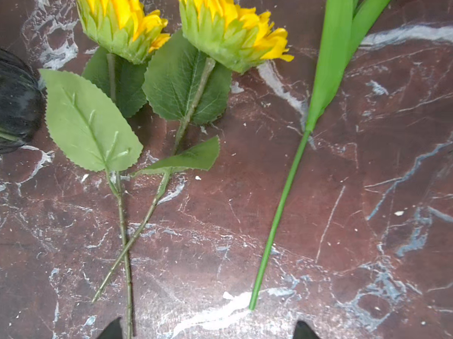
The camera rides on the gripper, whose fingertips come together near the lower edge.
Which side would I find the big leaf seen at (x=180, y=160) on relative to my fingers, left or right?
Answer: left
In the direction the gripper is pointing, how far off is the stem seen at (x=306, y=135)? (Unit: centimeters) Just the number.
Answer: 13.6
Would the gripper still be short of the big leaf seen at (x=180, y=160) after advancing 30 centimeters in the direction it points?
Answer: No.
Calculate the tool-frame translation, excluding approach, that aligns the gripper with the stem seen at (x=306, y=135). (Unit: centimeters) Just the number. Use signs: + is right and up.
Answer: (7.8, 3.4)
